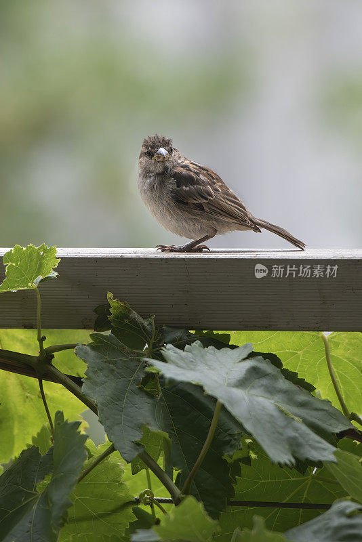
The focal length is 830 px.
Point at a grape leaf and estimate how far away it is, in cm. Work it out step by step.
Location: (259, 400)
Opposite edges: (167, 345), (332, 447)
Span in the image = sqrt((332 - 167)^2 + (447 - 345)^2) = 194 px
Actual span: about 13.0 cm
Distance from the camera = focal length * actual span / span in the image = 830 * 13.0 / 194 = 55.6 cm
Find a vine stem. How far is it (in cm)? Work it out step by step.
Location: (94, 409)
Opposite edges: (49, 364), (179, 494)
Span in the image = sqrt((179 - 49)^2 + (494 - 364)^2) = 184 px
Actual span: about 12.8 cm
Distance from the camera = focal length * actual span / span in the image = 830 * 12.8 / 184 = 57.7 cm
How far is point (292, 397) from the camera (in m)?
0.569
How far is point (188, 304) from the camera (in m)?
0.656
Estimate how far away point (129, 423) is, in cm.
57.8
